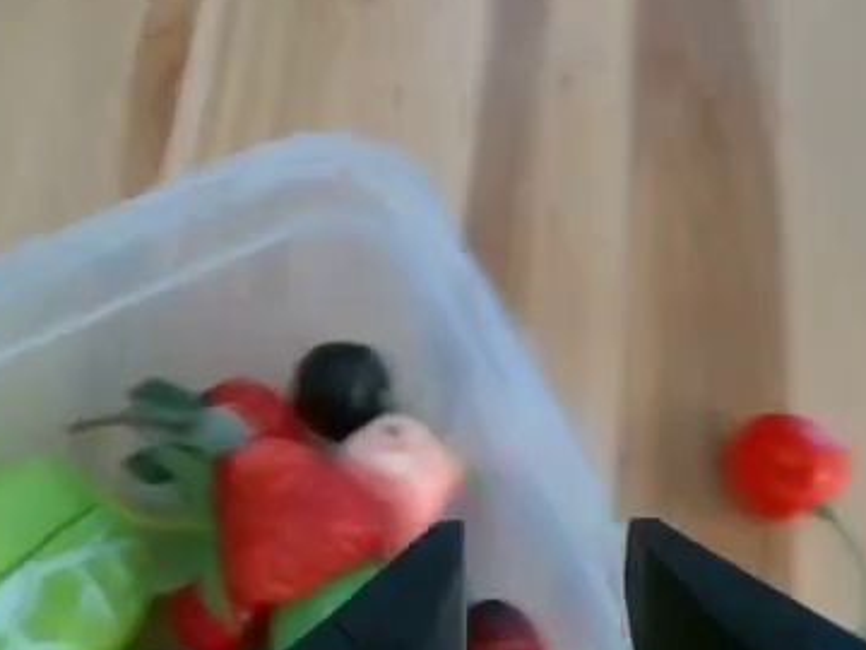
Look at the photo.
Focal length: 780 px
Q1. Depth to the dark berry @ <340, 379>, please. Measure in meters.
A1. 0.169 m or so.

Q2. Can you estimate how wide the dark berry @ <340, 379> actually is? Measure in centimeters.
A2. Maybe 2.2 cm.

